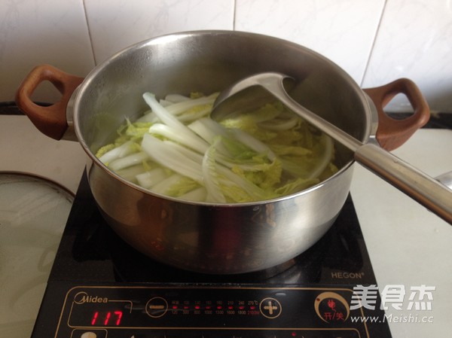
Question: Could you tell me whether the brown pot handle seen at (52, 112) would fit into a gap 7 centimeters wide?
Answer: yes

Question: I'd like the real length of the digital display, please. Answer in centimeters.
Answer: 2.5

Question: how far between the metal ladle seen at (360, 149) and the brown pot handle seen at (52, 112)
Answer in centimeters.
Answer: 27.3

